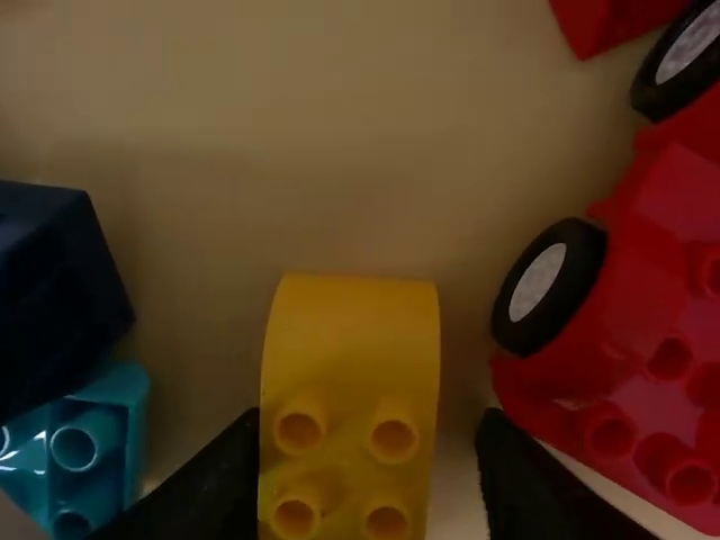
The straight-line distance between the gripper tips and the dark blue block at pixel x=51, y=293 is seven centimetres.
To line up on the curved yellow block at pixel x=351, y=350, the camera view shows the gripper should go up.
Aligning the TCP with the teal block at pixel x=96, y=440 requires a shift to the left.
